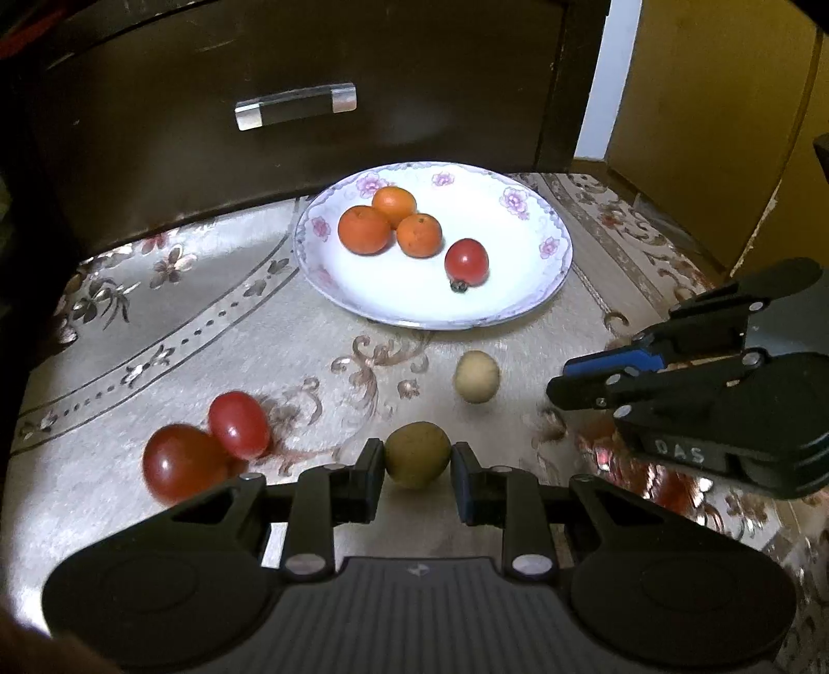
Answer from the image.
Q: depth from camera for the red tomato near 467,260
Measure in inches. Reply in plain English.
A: The red tomato near 467,260 lies at roughly 8.7 in from the camera.
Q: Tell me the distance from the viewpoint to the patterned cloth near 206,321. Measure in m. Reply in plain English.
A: The distance from the camera to the patterned cloth near 206,321 is 0.224 m.
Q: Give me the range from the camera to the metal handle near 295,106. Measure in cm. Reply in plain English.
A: The distance between the lens and the metal handle near 295,106 is 22.2 cm.
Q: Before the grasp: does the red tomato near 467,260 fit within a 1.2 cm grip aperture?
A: No
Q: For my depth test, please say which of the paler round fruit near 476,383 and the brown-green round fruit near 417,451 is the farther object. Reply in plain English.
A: Of the paler round fruit near 476,383 and the brown-green round fruit near 417,451, the one farther from the camera is the paler round fruit.
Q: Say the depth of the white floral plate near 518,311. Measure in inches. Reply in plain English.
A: Looking through the camera, the white floral plate near 518,311 is about 7.6 in away.
